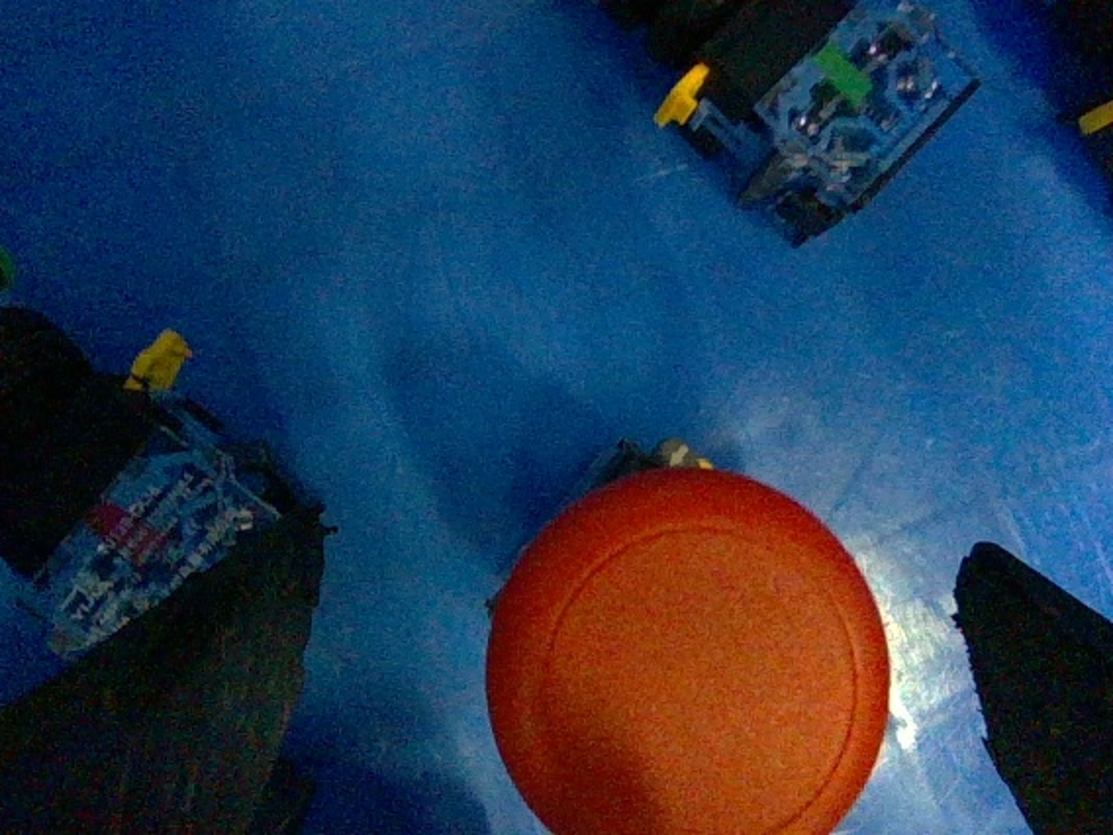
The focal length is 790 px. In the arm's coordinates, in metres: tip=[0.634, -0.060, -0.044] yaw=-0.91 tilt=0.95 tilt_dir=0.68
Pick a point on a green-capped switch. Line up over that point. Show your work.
Green-capped switch: pixel (89, 481)
Where the gripper would land: (637, 540)
Gap right in the image ~ -0.080 m
Gap up in the image ~ 0.011 m
Image right, in the arm's axes = (cos(yaw), sin(yaw)) = (cos(-0.91), sin(-0.91)) = (0.614, -0.790)
Image up, in the arm's axes = (-sin(yaw), cos(yaw)) = (0.790, 0.614)
Move = gap right * image right + gap up * image up = -0.080 * (0.614, -0.790) + 0.011 * (0.790, 0.614) = (-0.040, 0.070) m
New position = tip + move = (0.634, -0.060) + (-0.040, 0.070) = (0.594, 0.010) m
Length of the move = sqrt((-0.040)**2 + 0.070**2) = 0.081 m
Lined up to begin with (within 0.02 m)? 0.081 >= 0.02, so no
